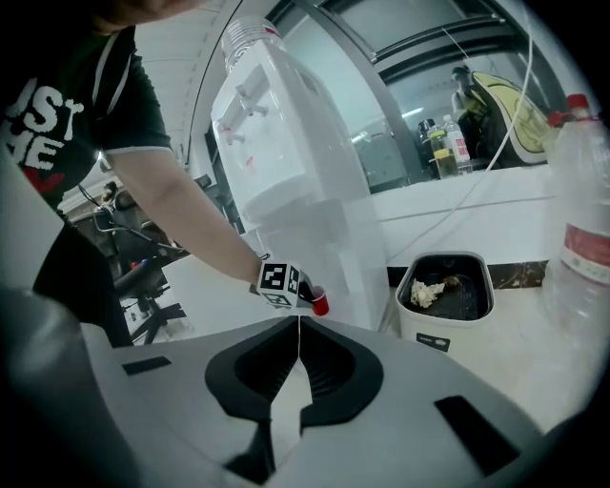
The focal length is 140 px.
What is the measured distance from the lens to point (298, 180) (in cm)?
22.9

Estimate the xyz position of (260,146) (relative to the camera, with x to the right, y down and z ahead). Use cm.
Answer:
(-10.0, -22.4, 28.5)

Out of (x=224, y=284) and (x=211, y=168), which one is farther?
(x=211, y=168)

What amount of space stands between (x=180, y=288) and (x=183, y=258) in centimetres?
8.4

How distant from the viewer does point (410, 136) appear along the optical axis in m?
0.48

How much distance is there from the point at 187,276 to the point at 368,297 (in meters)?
0.48

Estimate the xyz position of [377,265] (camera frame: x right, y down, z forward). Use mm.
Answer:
(210, 60, 386)

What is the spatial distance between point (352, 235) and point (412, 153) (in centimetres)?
60.6

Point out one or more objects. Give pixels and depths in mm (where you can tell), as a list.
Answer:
- cup (319, 303): 401 mm
- large plastic bottle (582, 220)

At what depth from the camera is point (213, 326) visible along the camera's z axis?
1.204 feet

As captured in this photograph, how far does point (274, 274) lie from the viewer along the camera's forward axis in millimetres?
269

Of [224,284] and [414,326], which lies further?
[224,284]

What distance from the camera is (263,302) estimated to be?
0.44 metres

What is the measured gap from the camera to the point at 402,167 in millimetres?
622

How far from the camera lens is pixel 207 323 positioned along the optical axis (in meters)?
0.36

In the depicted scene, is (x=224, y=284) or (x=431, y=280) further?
(x=224, y=284)

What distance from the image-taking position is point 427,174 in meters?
0.48

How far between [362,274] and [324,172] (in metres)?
0.22
